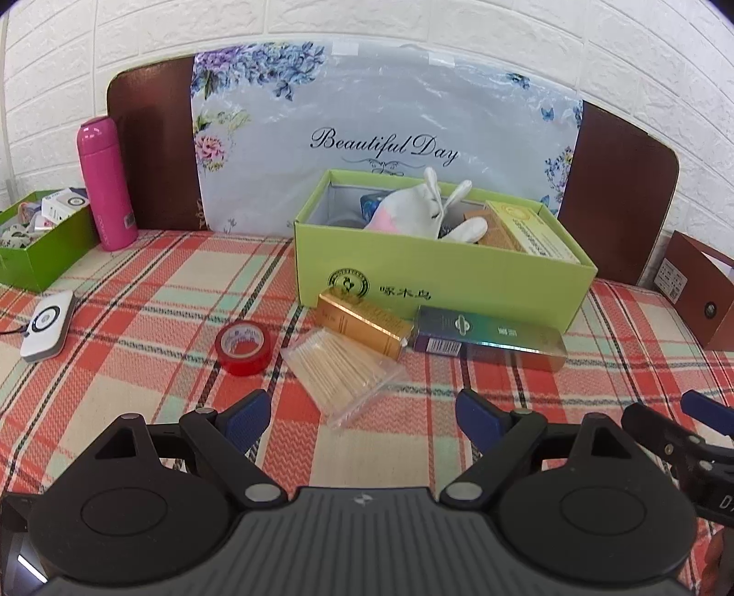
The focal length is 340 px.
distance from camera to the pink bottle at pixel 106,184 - 0.339 m
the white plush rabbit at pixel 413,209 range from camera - 0.329 m
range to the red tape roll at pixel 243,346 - 0.266 m
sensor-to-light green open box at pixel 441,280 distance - 0.282 m
